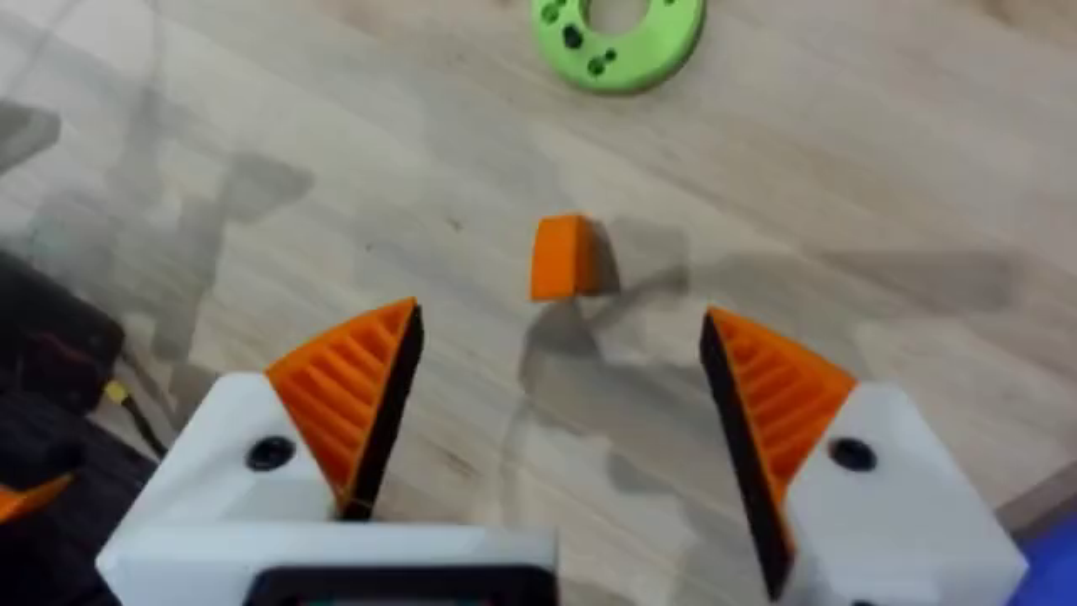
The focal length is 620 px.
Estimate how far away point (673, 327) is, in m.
0.34
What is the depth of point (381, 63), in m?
0.37
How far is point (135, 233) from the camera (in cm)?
41.1
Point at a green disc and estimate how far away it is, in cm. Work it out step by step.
Location: (611, 64)
Endpoints: (541, 46), (694, 46)
Apparent size = 694 - 541 = 153 px
True size: about 8.0 cm
Depth = focal length * true size / apparent size = 620 * 8.0 / 153 = 32.4 cm
